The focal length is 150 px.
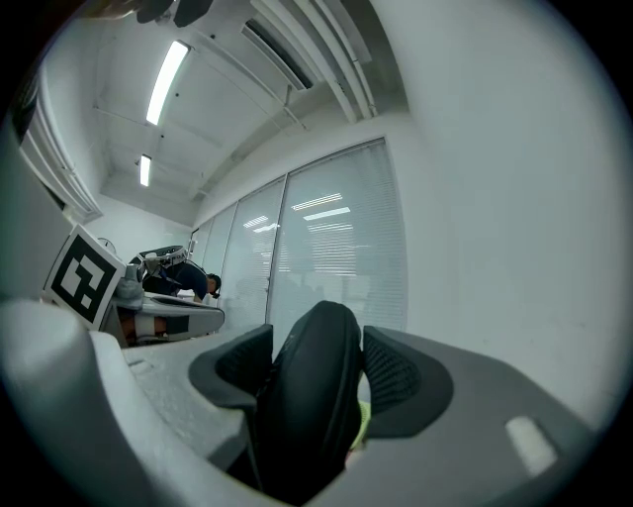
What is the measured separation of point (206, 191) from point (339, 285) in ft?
15.185

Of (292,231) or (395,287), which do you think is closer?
(395,287)

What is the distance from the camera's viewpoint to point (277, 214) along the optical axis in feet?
4.863

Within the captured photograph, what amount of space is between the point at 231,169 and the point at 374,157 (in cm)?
317.7

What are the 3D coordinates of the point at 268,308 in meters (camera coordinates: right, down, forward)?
(-0.430, 0.482, 1.234)

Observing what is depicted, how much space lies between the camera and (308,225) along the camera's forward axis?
1220 mm

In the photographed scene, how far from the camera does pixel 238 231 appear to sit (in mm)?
1867

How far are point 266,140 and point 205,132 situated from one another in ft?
3.643

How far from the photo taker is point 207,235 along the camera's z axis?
2664 millimetres

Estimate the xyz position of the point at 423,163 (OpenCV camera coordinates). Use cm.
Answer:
(70.2, -59.4, 77.7)

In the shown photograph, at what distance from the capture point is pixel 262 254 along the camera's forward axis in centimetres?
144.5

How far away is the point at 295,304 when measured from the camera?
3.591ft

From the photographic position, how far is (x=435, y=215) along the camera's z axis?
0.687 meters

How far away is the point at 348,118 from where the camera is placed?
3.906ft

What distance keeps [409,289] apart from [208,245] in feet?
10.335

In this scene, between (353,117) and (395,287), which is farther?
(353,117)

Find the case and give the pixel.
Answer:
(312, 396)

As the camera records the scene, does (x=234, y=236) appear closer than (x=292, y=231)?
No
